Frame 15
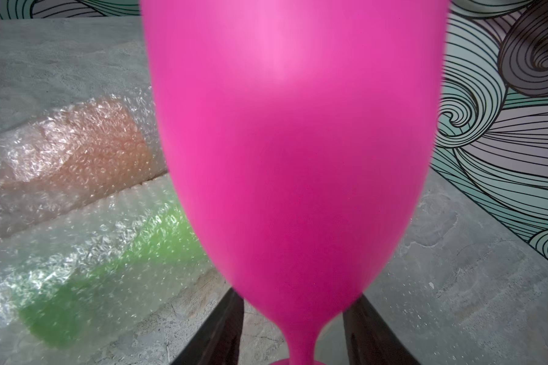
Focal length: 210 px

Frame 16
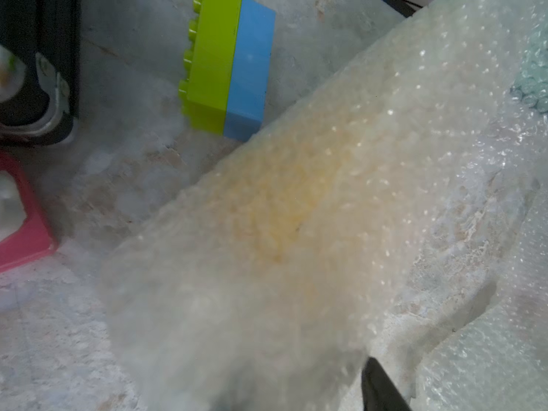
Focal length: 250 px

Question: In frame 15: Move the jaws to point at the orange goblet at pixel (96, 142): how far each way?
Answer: The move is 0.188 meters to the left and 0.031 meters up.

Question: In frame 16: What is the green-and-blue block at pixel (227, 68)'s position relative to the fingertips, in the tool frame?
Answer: The green-and-blue block at pixel (227, 68) is 0.044 meters to the left, 0.098 meters up and 0.095 meters forward.

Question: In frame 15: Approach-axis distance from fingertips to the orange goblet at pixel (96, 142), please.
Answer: 0.128 meters in the pointing direction.

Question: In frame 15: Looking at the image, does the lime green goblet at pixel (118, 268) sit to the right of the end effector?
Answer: nope

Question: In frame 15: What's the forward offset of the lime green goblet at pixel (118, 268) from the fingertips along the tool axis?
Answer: Close to 0.043 meters.

